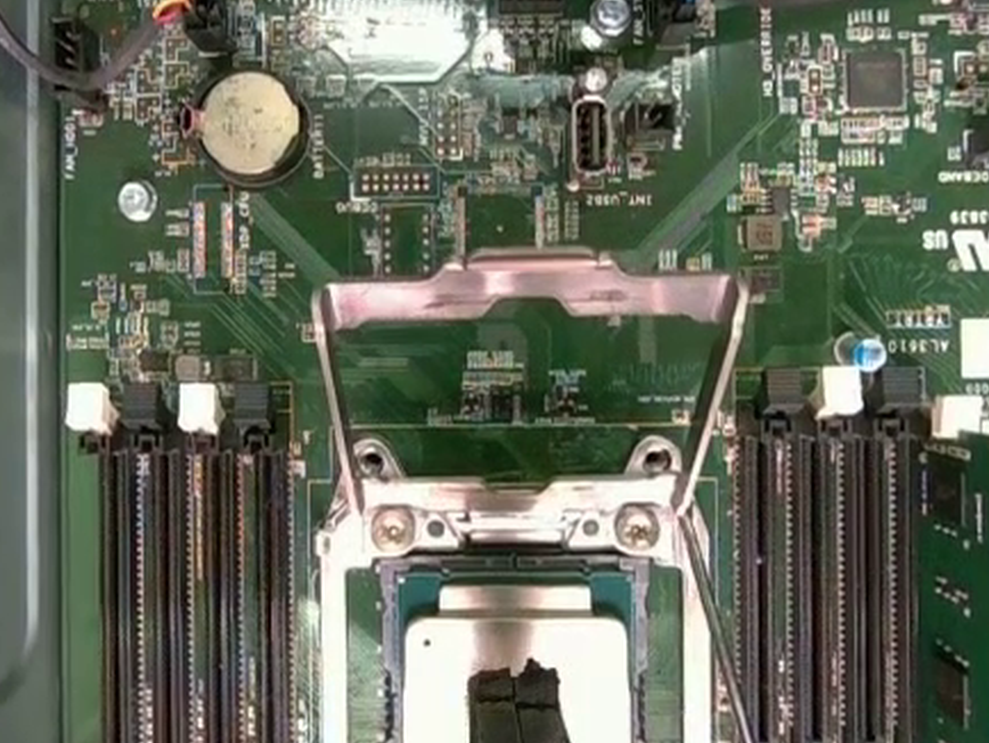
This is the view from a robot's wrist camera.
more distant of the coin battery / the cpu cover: The coin battery
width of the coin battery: 2.4 centimeters
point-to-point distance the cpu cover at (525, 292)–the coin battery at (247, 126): 7.6 centimeters
